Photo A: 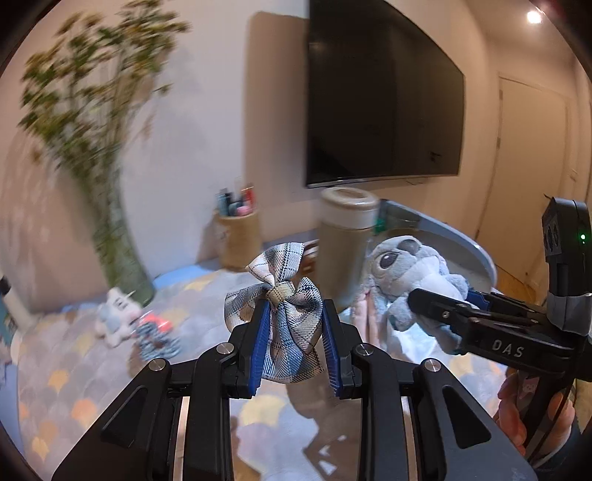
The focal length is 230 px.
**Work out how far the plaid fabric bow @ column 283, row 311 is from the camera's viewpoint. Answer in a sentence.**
By my estimate, the plaid fabric bow @ column 283, row 311 is 4.7 in from the camera.

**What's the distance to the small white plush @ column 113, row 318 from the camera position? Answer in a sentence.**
Looking through the camera, the small white plush @ column 113, row 318 is about 10.2 in away.

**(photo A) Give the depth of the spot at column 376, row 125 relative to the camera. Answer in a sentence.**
Measured from the camera, the spot at column 376, row 125 is 18.0 in away.

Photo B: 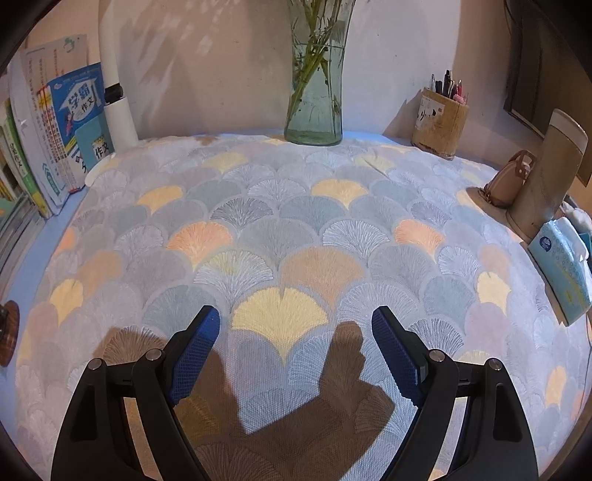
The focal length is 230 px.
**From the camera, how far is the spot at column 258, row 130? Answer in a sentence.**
The camera is separated from the spot at column 258, row 130 by 13.9 in.

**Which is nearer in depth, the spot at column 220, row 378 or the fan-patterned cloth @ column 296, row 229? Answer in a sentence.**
Between the spot at column 220, row 378 and the fan-patterned cloth @ column 296, row 229, the one that comes first in depth is the spot at column 220, row 378.

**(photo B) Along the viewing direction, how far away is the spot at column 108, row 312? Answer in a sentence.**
The spot at column 108, row 312 is at a depth of 4.8 in.

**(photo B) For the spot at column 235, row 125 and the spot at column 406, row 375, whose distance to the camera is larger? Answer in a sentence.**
When the spot at column 235, row 125 and the spot at column 406, row 375 are compared by camera distance, the farther is the spot at column 235, row 125.

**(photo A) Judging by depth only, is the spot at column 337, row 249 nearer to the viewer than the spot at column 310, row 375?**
no

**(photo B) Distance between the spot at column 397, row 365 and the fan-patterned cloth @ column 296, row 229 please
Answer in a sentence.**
The spot at column 397, row 365 and the fan-patterned cloth @ column 296, row 229 are 5.1 in apart.

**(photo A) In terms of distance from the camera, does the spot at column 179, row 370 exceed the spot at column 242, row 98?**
no

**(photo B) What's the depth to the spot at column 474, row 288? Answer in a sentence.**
The distance between the lens and the spot at column 474, row 288 is 5.8 in.

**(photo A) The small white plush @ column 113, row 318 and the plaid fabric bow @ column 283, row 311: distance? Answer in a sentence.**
Measured point to point, the small white plush @ column 113, row 318 and the plaid fabric bow @ column 283, row 311 are 12.6 in apart.

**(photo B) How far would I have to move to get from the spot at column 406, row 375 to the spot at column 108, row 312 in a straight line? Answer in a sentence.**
The spot at column 406, row 375 and the spot at column 108, row 312 sit about 7.3 in from each other.

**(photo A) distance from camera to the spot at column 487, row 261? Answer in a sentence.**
Along the camera's viewing axis, the spot at column 487, row 261 is 16.1 in out.

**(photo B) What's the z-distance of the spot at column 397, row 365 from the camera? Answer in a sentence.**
The spot at column 397, row 365 sits 3.1 in from the camera.

